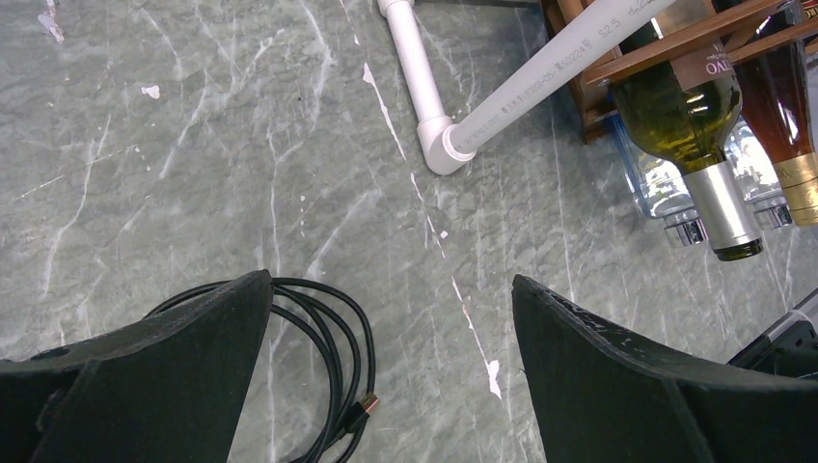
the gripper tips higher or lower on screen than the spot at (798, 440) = higher
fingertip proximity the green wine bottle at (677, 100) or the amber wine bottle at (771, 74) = green wine bottle
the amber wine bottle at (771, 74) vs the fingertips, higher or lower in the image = higher
